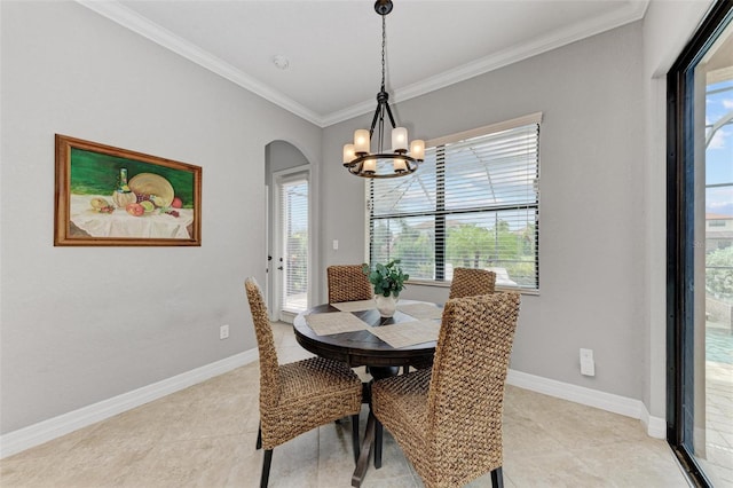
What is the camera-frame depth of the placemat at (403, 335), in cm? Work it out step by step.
Edge pixels: (370, 333), (439, 321)
Real size across the view ≈ 37.1 cm
Size in the image = sqrt((439 - 370)^2 + (333 - 321)^2) = 70 px
Focal length ≈ 300 px
Depth = focal length * real size / size in the image = 300 * 37.1 / 70 = 159.0 cm
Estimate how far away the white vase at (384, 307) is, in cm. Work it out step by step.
Edge pixels: (374, 300), (398, 300)
Real size across the view ≈ 15.4 cm
Size in the image = 398 - 374 = 24 px
Depth = focal length * real size / size in the image = 300 * 15.4 / 24 = 192.5 cm
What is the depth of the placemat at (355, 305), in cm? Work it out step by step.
Edge pixels: (332, 307), (374, 302)
Real size across the view ≈ 32.4 cm
Size in the image = sqrt((374 - 332)^2 + (307 - 302)^2) = 42 px
Depth = focal length * real size / size in the image = 300 * 32.4 / 42 = 231.4 cm
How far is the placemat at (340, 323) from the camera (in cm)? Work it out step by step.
Edge pixels: (308, 325), (363, 321)
Real size across the view ≈ 33.0 cm
Size in the image = sqrt((363 - 308)^2 + (325 - 321)^2) = 55 px
Depth = focal length * real size / size in the image = 300 * 33.0 / 55 = 180.0 cm
